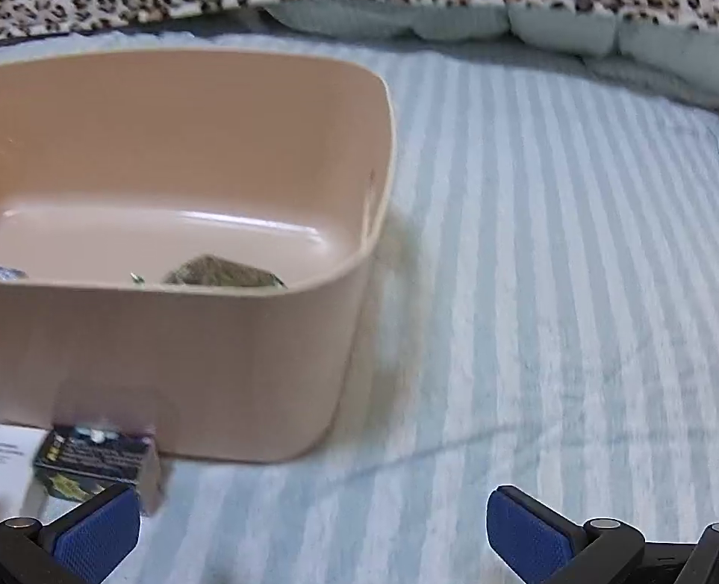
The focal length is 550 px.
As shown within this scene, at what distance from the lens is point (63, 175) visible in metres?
0.343

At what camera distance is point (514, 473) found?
0.232 m

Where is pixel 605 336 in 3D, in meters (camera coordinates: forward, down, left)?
(0.296, 0.022, -0.140)

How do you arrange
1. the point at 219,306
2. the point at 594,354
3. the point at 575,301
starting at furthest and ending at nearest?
the point at 575,301 → the point at 594,354 → the point at 219,306

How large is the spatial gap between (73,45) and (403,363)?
626 millimetres

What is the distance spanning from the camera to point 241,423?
0.663ft

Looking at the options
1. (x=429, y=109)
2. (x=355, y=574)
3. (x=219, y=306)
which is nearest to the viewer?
(x=219, y=306)

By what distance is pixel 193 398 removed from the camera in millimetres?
188

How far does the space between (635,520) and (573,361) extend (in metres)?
0.093

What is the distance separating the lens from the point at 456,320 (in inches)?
11.76

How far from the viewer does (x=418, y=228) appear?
361mm

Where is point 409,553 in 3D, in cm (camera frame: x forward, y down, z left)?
(20.2, 10.1, -2.1)

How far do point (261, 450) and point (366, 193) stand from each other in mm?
141

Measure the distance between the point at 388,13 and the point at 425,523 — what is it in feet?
1.922

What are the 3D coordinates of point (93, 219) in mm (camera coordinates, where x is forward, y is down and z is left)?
(348, -54, 178)

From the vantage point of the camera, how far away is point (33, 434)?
21.2 centimetres

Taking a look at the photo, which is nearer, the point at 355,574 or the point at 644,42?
the point at 355,574

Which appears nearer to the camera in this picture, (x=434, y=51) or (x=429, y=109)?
(x=429, y=109)

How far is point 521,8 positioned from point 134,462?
64.9cm

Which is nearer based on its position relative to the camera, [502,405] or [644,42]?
[502,405]

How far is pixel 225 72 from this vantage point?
0.299 meters

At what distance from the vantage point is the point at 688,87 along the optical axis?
60.5 centimetres

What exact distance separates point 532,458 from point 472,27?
57.8 cm
